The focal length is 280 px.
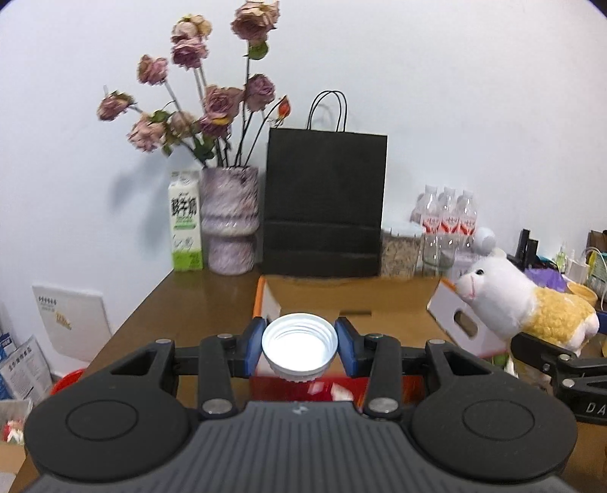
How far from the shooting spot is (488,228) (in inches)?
28.42

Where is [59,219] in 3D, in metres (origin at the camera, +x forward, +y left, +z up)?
(0.690, 0.815, 0.115)

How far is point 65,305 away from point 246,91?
0.987 meters

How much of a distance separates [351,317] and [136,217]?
24.88 inches

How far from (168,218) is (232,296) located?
33.4cm

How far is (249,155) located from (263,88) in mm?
215

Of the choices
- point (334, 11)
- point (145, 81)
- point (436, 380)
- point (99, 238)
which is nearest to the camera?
point (436, 380)

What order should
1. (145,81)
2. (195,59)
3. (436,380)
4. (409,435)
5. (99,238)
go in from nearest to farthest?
(409,435) → (436,380) → (195,59) → (145,81) → (99,238)

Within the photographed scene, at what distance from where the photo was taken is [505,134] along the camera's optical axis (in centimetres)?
62.8

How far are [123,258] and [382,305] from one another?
2.402 feet

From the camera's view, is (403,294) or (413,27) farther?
(413,27)

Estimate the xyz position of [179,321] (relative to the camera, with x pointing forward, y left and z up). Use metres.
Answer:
(0.434, 0.205, -0.113)

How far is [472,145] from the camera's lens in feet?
2.116

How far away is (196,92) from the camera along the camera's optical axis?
1.967 feet

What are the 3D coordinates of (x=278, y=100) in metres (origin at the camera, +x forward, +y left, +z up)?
(0.612, 0.056, 0.371)

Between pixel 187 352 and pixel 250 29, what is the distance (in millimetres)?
445

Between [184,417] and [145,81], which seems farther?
[145,81]

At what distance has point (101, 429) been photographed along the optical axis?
4.1 centimetres

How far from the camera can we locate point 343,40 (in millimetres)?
560

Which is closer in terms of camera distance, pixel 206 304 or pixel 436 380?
pixel 436 380

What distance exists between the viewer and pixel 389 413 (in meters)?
0.058

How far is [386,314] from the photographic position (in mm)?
487

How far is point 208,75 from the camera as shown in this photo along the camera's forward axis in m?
0.586
